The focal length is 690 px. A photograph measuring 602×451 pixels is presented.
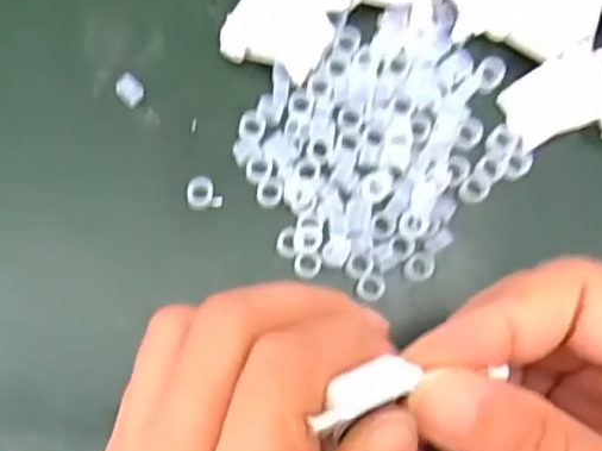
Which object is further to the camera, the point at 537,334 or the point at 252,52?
the point at 252,52

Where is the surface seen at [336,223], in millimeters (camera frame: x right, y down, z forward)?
(10, 1, 237)

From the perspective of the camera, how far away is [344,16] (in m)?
0.252

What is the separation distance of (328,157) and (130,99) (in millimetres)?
71

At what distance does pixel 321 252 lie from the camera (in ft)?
0.769

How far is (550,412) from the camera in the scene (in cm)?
15.7

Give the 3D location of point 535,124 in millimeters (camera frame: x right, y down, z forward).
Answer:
(74, -30, 251)

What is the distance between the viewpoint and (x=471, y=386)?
0.519 ft

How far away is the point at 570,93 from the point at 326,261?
95mm

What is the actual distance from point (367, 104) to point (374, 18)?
0.029 metres

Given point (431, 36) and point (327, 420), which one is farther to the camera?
point (431, 36)

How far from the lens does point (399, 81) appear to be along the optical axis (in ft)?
0.825

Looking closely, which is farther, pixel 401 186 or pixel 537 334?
pixel 401 186

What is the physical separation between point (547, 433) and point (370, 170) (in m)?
0.112

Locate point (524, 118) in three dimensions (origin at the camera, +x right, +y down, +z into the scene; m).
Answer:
(0.071, -0.033, 0.252)

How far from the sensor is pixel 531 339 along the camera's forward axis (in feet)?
0.545

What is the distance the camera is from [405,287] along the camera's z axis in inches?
9.37

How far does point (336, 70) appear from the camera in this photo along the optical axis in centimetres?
25.0

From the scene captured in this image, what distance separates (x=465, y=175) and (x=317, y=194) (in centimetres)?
4.9

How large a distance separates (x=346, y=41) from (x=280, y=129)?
37 millimetres

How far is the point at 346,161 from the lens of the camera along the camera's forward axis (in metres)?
0.243
